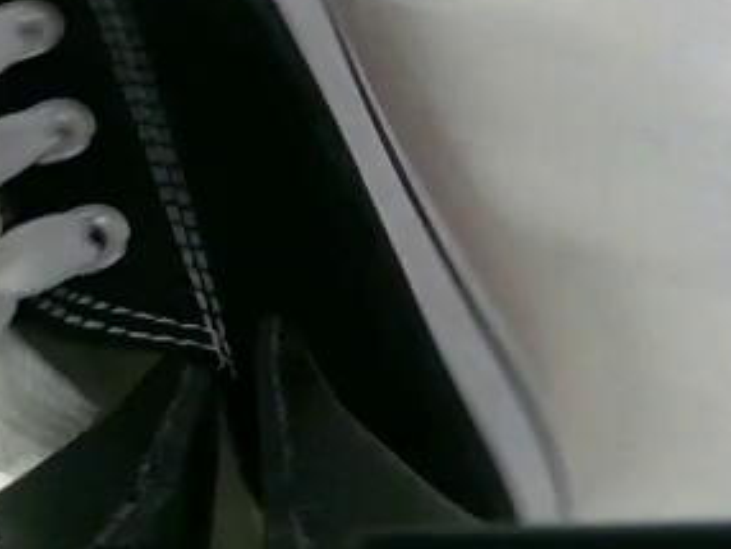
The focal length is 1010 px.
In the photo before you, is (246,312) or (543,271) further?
(543,271)

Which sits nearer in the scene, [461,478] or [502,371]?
[461,478]

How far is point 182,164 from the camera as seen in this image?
15.6 centimetres

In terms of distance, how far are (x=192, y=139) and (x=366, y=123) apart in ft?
0.120

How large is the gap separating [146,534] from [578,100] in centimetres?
13.7

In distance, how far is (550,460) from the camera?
0.699 ft

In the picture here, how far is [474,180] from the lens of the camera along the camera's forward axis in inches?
7.90

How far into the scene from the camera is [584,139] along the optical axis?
191 mm

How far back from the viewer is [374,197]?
16.8 cm

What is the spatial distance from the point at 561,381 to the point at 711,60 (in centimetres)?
7.2

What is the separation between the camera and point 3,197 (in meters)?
0.153

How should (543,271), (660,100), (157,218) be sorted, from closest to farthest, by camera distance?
(157,218) < (660,100) < (543,271)

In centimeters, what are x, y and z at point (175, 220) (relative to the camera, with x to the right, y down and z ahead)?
(-3.0, -0.8, 15.6)

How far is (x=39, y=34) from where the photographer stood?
0.500ft

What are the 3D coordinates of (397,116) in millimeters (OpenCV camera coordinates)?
(6, -31, 200)

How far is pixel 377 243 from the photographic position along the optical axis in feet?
0.542

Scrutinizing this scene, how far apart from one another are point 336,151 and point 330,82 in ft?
0.048

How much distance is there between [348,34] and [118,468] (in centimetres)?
12.5

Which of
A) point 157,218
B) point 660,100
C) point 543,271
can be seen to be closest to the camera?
point 157,218

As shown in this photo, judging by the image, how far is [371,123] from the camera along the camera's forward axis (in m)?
0.184

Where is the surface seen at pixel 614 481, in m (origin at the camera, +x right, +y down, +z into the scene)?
(0.052, 0.043, 0.219)

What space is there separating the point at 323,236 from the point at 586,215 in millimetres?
60

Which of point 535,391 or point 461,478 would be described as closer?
point 461,478
